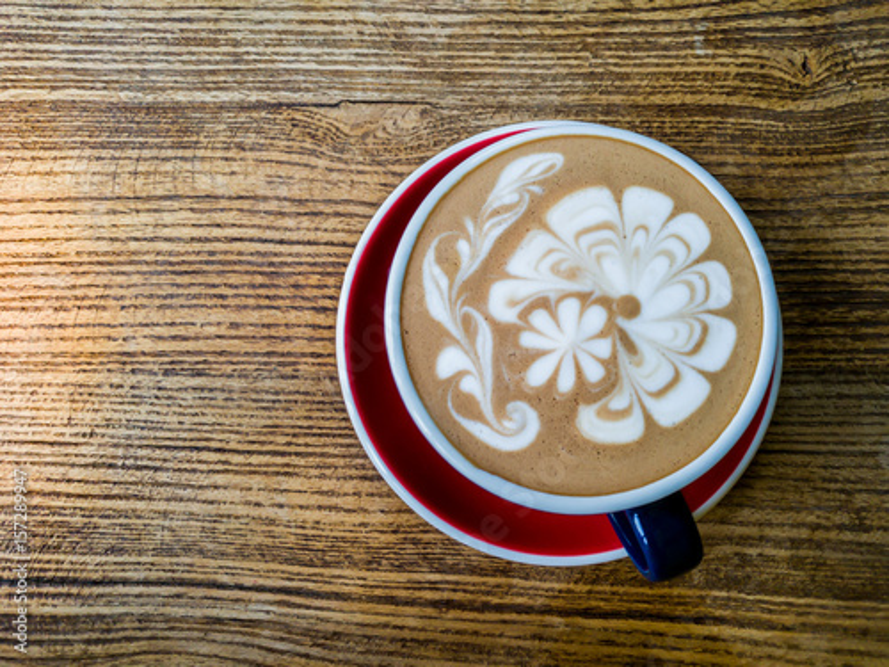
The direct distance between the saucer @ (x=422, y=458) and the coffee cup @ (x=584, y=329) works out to seventy-two millimetres.
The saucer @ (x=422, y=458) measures one hundred thirty-four millimetres across.
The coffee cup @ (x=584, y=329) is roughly one hundred sixteen millimetres across.
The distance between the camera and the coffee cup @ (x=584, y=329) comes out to two hundred twenty-seven millimetres.
